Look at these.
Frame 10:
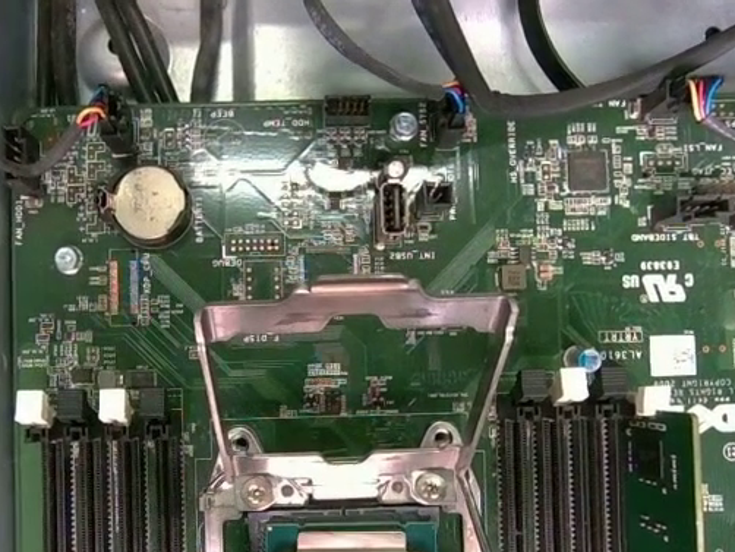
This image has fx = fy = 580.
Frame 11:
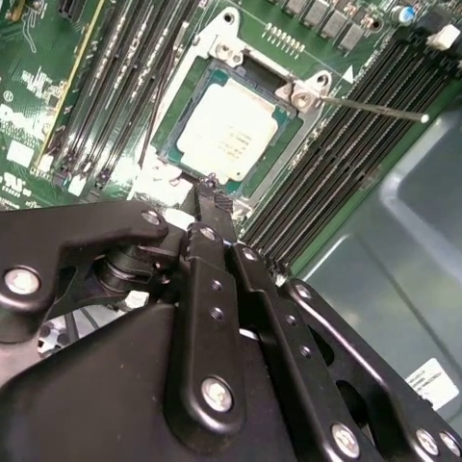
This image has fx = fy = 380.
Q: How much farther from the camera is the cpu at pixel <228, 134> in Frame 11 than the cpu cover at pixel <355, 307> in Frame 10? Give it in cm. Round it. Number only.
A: 9
